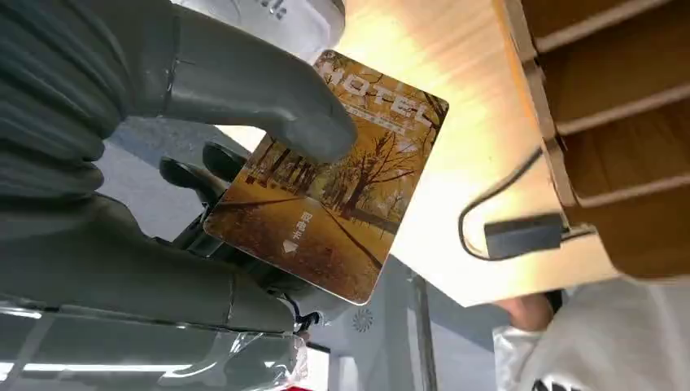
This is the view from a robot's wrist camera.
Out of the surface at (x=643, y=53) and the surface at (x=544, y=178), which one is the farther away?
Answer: the surface at (x=544, y=178)
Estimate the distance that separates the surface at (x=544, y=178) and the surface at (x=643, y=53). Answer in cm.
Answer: about 21.4 cm
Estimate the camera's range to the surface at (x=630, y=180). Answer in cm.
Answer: about 11.6 cm
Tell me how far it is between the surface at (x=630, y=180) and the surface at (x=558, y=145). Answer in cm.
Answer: about 2.7 cm
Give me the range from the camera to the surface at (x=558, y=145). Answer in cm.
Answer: about 11.6 cm
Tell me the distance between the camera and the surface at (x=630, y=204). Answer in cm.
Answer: about 13.5 cm
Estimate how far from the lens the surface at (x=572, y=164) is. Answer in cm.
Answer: about 12.7 cm
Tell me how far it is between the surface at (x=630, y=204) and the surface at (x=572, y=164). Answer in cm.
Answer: about 3.2 cm
